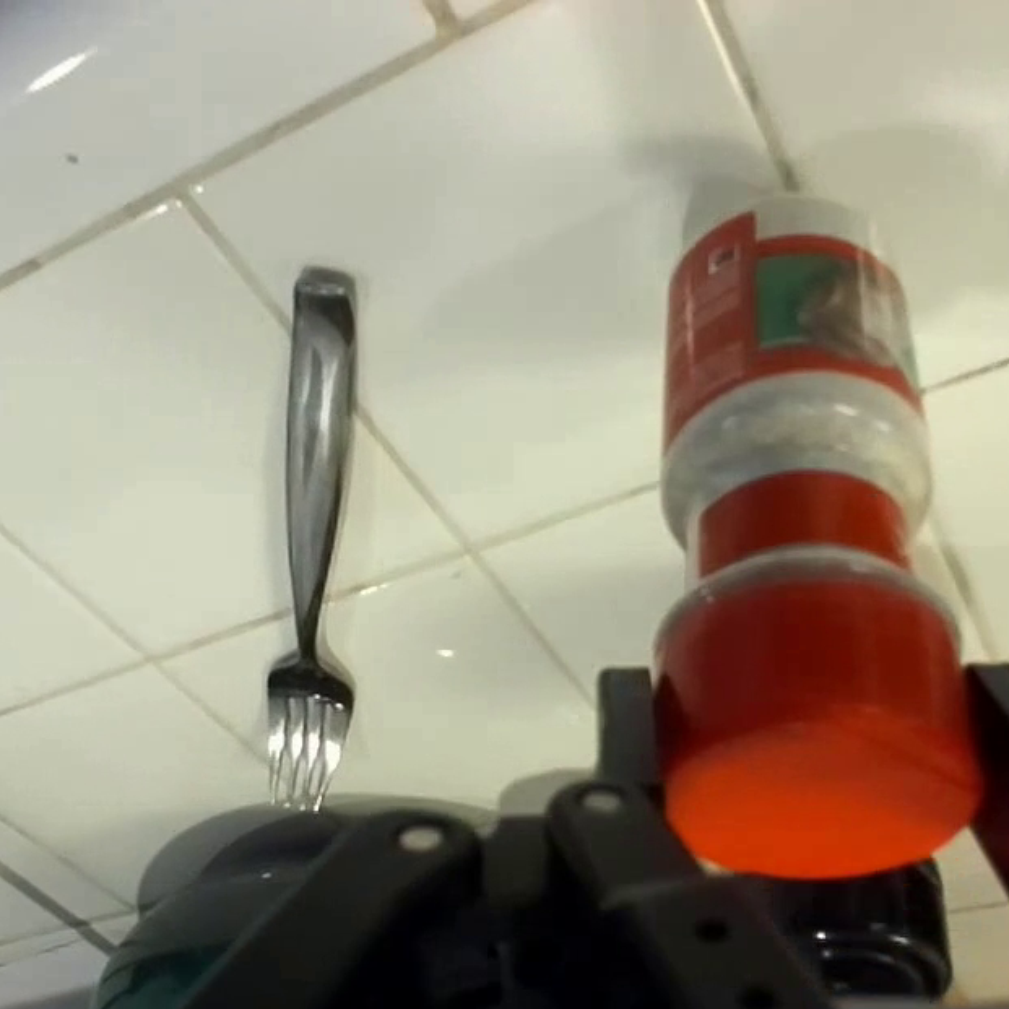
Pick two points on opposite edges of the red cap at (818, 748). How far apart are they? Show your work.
Actual size ≈ 4.1 cm
Opposite edges: (801, 578), (832, 877)
Size in pixels = √((832 - 801)² + (877 - 578)²) = 301 px
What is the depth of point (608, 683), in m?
0.159
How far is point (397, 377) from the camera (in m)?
0.273
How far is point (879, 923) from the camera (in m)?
0.229
